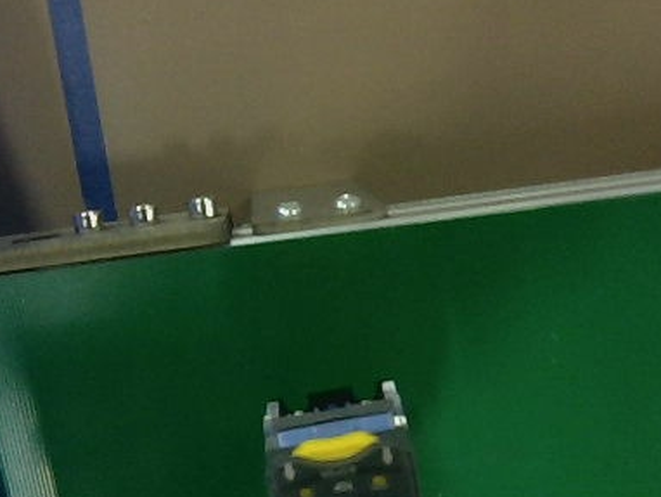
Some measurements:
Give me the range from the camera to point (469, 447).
About 20.6cm.

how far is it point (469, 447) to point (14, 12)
About 18.6cm.

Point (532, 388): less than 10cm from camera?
Nope.

